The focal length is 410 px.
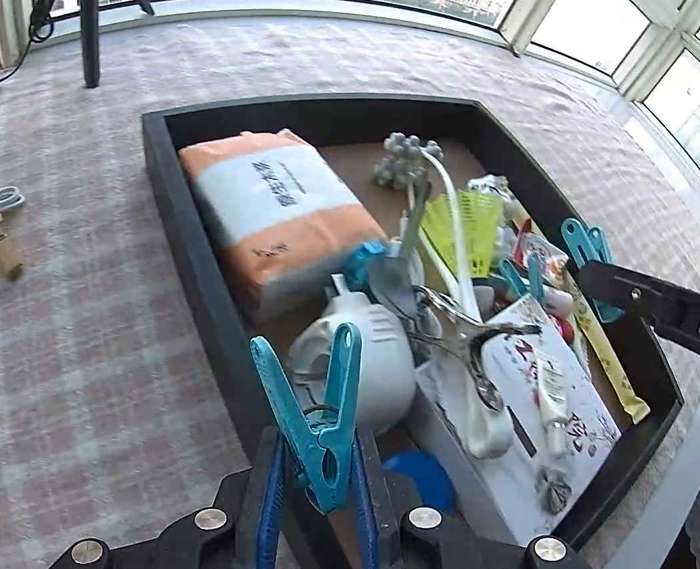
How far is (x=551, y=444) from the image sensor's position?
0.625 feet

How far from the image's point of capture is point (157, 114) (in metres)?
0.233

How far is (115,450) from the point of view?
6.48 inches

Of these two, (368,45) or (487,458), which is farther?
(368,45)

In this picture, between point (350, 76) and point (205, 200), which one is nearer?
point (205, 200)

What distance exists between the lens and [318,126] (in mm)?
309

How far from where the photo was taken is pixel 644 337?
27.9cm

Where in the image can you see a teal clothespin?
(316, 414)

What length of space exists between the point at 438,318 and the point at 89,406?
7.26 inches

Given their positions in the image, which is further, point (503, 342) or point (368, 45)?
point (368, 45)

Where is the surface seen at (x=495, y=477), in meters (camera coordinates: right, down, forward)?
(0.074, 0.093, 0.179)

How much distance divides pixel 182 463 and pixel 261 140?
7.49 inches

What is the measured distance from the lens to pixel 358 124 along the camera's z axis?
32.7 centimetres

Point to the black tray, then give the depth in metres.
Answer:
[166,200], 0.209 metres

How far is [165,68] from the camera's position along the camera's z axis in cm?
34.4

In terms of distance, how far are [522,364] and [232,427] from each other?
0.165 meters

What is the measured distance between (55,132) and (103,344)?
210mm

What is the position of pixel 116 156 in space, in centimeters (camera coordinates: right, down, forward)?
(-17.3, -10.2, 26.4)

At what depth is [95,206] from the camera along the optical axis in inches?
9.26
